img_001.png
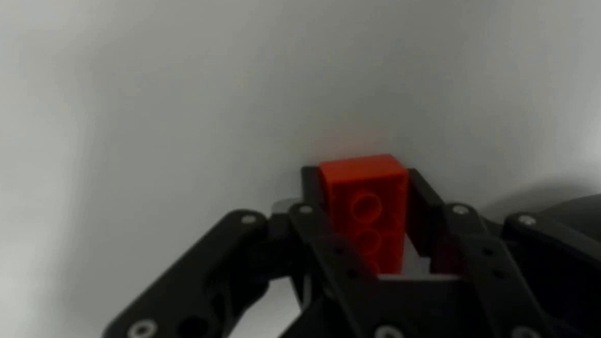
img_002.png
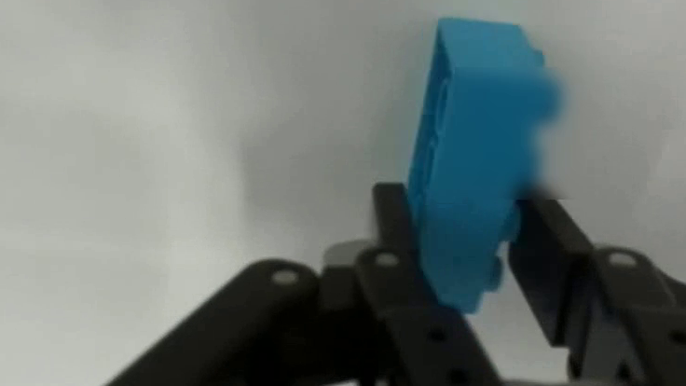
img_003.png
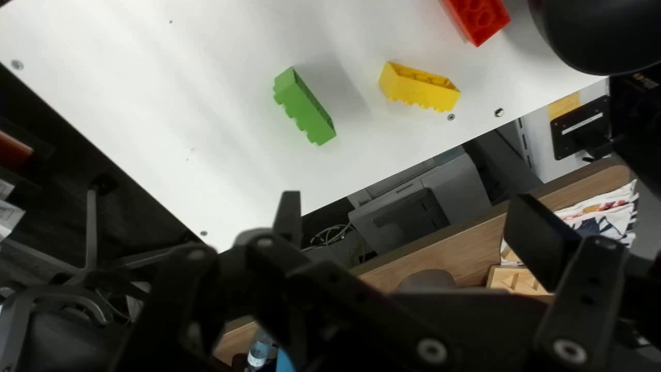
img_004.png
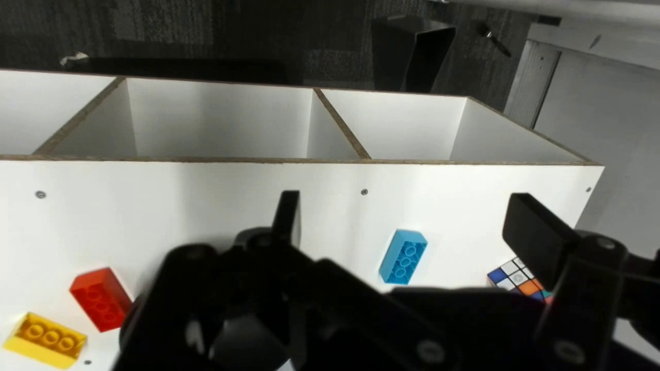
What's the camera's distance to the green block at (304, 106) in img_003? It's roughly 31.2 centimeters from the lens.
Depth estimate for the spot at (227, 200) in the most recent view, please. 37.3 centimeters, roughly.
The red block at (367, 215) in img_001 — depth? I'd say 15.3 centimeters.
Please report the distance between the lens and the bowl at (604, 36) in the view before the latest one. Looks like 31.7 centimeters.
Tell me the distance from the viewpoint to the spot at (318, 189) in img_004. I'd say 39.1 centimeters.
